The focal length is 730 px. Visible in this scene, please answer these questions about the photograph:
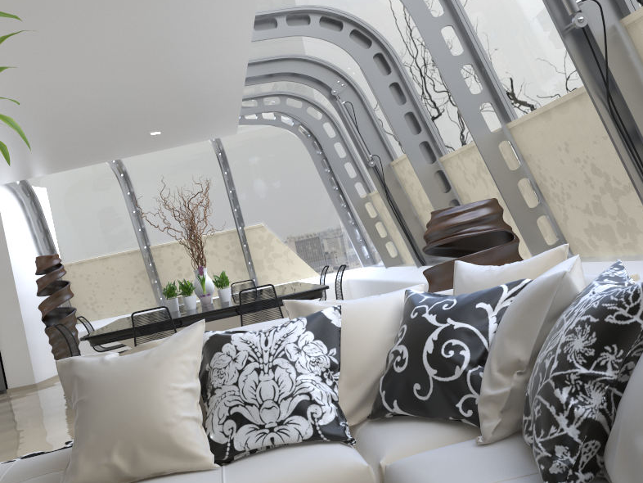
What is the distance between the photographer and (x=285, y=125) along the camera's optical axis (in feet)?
34.8

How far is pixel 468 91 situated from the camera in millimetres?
5020

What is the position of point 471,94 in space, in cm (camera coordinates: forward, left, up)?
(502, -104, 102)

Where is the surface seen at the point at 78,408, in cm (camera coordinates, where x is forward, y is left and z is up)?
(260, 86, -59)

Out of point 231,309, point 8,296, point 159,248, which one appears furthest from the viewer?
point 159,248

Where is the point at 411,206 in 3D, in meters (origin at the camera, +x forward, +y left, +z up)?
(8.02, -0.99, 0.38)

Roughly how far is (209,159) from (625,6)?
27.7 ft

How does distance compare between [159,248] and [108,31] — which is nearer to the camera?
[108,31]

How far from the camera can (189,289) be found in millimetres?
8324

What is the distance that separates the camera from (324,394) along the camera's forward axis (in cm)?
253

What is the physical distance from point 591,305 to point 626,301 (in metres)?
0.12

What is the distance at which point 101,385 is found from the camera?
2.58m

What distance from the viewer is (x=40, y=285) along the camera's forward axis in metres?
10.2

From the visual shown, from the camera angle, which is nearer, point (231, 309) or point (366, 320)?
point (366, 320)

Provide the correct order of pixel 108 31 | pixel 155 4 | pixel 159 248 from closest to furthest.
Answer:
pixel 155 4
pixel 108 31
pixel 159 248

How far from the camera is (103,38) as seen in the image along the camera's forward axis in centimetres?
522

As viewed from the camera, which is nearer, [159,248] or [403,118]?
[403,118]

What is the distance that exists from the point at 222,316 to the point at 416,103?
9.25ft

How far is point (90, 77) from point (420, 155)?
2.90 m

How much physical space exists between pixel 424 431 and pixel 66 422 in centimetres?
553

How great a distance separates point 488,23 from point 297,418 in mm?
3233

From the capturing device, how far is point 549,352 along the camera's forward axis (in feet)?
5.83

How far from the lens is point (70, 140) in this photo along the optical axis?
327 inches
